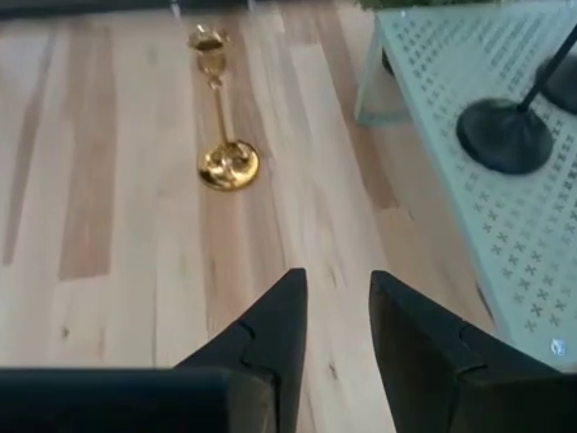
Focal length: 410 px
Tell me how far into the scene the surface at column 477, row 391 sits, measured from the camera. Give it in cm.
~5.3 cm
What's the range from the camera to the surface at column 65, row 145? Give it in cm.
~46.4 cm
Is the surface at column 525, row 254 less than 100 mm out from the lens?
no
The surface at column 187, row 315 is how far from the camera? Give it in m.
~0.371 m
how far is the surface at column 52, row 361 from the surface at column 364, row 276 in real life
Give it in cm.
~28.0 cm
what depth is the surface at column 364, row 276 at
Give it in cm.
~39.1 cm
